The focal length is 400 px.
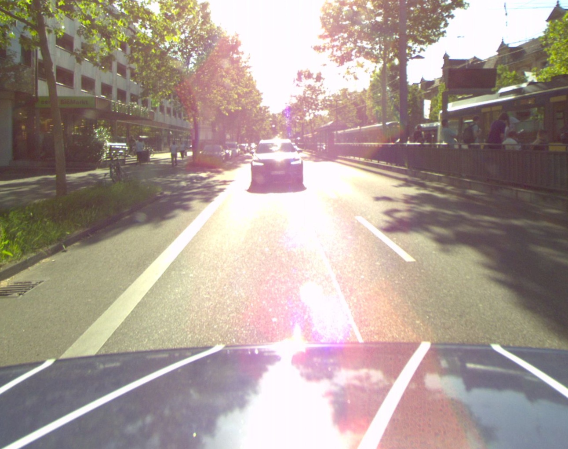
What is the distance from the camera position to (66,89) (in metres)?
29.6

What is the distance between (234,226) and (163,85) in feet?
74.6

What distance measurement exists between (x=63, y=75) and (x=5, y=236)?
31.7 meters

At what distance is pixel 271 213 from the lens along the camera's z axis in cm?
933

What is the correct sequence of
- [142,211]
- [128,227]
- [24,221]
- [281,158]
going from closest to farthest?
[24,221] < [128,227] < [142,211] < [281,158]

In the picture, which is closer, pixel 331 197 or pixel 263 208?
pixel 263 208

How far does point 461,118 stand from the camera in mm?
17845

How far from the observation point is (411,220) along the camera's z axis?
8235mm

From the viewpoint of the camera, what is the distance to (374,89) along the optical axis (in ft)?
173

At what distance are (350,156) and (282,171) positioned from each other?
13.2m

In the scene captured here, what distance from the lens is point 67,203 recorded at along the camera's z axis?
881cm

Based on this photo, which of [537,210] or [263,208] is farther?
[263,208]

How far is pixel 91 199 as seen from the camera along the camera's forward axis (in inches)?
369

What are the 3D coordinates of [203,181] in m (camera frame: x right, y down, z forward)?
(-3.56, -1.97, 17.92)

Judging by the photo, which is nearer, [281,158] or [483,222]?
[483,222]

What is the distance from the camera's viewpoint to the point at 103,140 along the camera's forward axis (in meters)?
22.6

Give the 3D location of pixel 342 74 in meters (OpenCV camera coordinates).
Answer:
(3.78, -9.46, 24.16)

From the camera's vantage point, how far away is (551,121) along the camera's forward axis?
492 inches

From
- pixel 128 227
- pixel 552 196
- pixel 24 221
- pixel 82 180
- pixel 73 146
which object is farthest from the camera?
pixel 73 146

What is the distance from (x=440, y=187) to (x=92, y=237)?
31.4ft

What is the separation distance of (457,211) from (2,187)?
14.7 meters

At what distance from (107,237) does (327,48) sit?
52.7 feet

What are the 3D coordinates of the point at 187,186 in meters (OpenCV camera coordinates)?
(-3.75, -1.54, 15.82)
